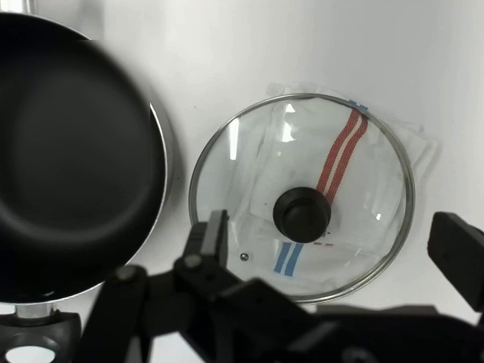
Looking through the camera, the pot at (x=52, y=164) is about 16.3 inches away.
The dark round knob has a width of 2.4 inches.
